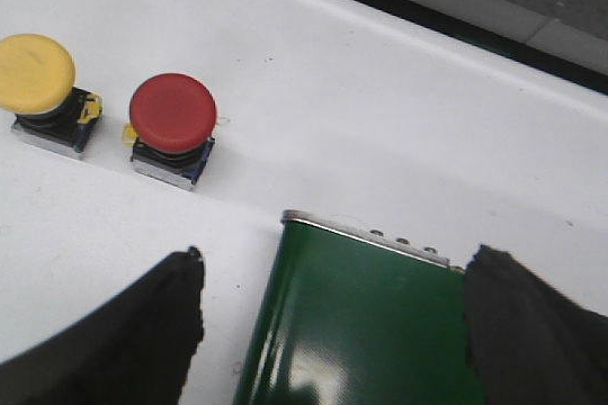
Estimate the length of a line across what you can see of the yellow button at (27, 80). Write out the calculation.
Physical size ≈ 3.7 cm
Edges: (27, 34), (27, 114)
Size in the image = 114 − 34 = 80 px
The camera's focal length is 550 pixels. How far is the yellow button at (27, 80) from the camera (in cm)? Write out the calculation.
Depth = focal length × physical size ÷ size in the image = 550 × 3.7 ÷ 80 = 25.4 cm
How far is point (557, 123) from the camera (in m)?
0.395
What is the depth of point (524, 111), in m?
0.392
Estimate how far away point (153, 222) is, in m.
0.305
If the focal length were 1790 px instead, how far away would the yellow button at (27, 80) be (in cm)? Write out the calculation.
Depth = focal length × physical size ÷ size in the image = 1790 × 3.7 ÷ 80 = 82.8 cm
